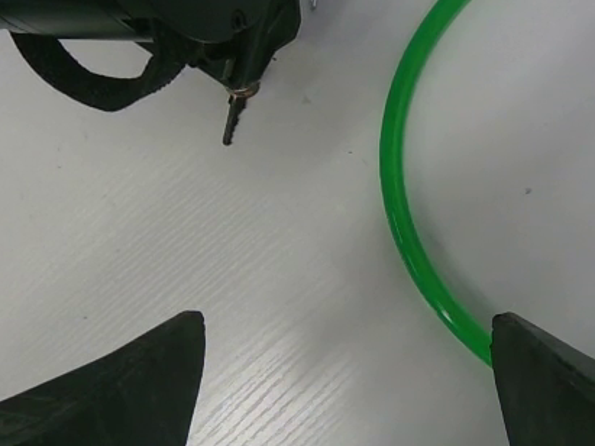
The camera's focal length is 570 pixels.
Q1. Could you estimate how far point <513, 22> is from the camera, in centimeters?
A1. 30.7 centimeters.

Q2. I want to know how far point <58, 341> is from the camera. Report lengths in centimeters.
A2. It's roughly 31.6 centimeters from the lens.

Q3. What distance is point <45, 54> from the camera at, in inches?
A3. Close to 6.2 inches.

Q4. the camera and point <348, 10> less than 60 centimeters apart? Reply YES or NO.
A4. YES

